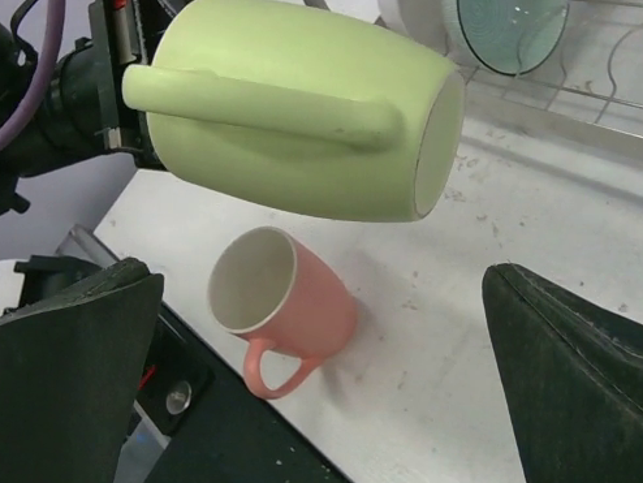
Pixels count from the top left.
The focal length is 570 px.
Input: With focus locked on the green mug at (x=301, y=106), does the pink mug at (x=283, y=303) sit behind the focus or in front of the focus?
Output: behind the focus
Input: Suppose both were swapped for identical balls at the same spots. Which ball would appear larger, the green mug at (x=301, y=106) or the pink mug at (x=283, y=303)?
Output: the green mug
